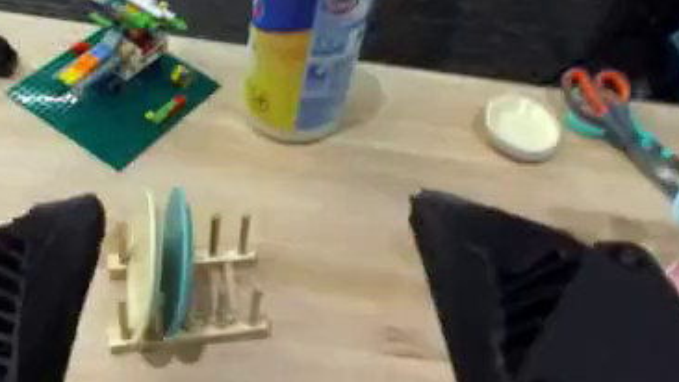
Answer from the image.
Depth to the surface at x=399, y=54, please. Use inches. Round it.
That's 87in.

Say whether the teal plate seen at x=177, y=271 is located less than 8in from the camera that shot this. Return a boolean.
False

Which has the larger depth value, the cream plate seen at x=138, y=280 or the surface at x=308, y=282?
The surface at x=308, y=282, I'd say.

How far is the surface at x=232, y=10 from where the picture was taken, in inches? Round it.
Close to 86in.

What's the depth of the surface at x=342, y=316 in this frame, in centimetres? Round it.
It's about 59cm away.

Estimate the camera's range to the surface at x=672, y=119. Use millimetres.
The depth is 831mm.

